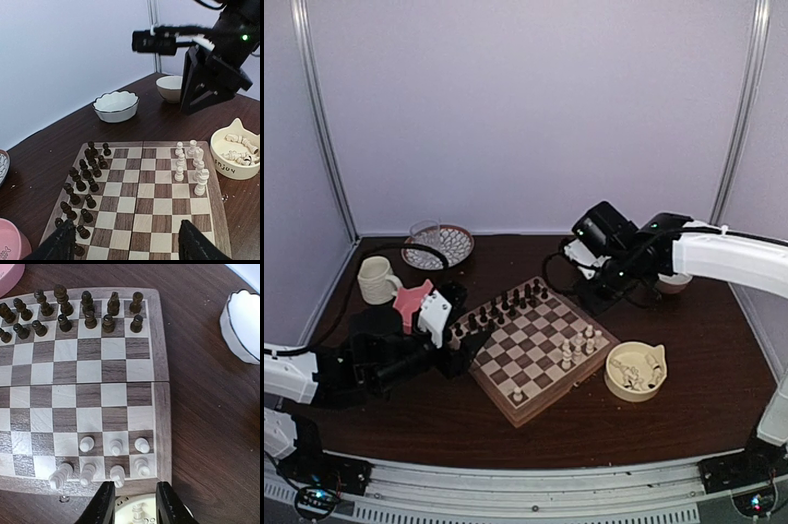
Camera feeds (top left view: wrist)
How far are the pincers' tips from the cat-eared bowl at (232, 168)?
About 0.285 metres
